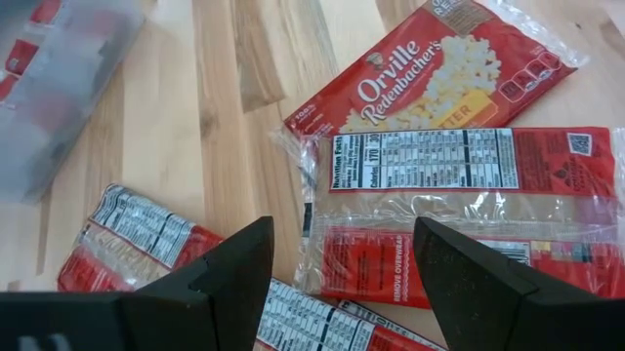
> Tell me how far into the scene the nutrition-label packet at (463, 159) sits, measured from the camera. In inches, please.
7 inches.
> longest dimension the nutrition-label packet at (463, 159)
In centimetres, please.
11 centimetres.
